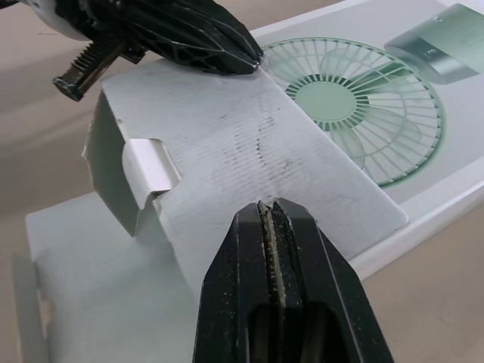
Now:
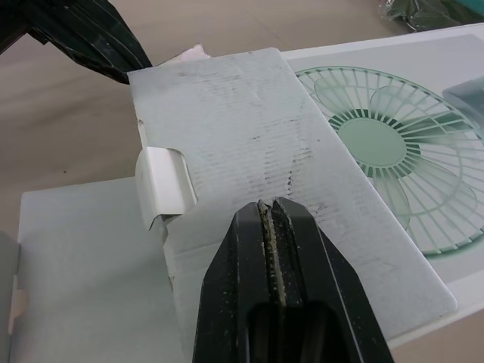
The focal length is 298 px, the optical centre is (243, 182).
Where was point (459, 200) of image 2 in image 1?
[407, 136]
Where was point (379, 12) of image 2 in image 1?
out of view
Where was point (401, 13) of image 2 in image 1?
out of view
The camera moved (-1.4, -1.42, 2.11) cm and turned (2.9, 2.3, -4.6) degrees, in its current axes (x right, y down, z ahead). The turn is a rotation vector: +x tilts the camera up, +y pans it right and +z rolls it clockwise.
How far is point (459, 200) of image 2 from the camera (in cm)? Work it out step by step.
In image 1: (407, 136)
Lens distortion: small
With the camera's turn undone = (407, 136) rotated by (-2.9, -2.3, 4.6) degrees = (393, 165)
Disparity in x = 393 − 459 = -66 px
Pixels from centre = 393 − 243 = 150 px
Depth = (focal length × move right − pixels from centre × move ahead) ÷ disparity = (298 × (-1.4) − 150 × 2.11) ÷ (-66) = (-417.2 − 316.5) ÷ (-66) = -733.7 ÷ (-66) = 11.1 cm
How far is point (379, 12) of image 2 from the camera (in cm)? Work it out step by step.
In image 1: out of view, so can't triangulate
Depth by eye ≈ 38.9 cm
